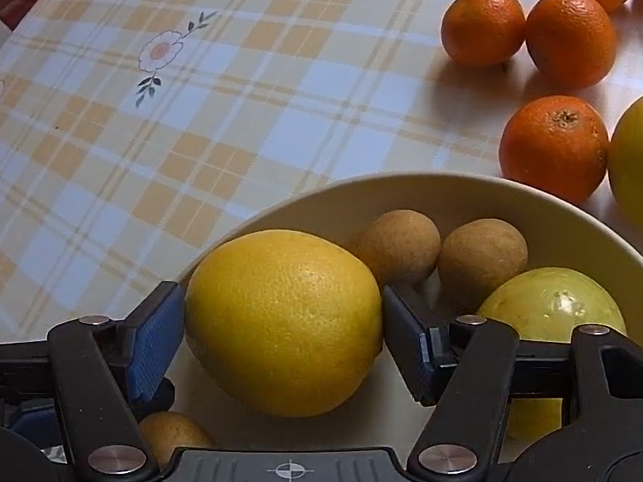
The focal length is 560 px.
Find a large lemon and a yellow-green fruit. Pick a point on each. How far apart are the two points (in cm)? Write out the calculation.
Large lemon: pixel (281, 311), depth ≈ 12.8 cm
Yellow-green fruit: pixel (545, 303), depth ≈ 12.5 cm
Gap across the image ≈ 6.5 cm
Depth gap = 12.8 − 12.5 = 0.3 cm
Straight-line distance = √(gap across the image² + depth gap²) = √(6.5² + 0.3²) = 6.5 cm
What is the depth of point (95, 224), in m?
0.268
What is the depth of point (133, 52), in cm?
33.1
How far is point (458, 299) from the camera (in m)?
0.160
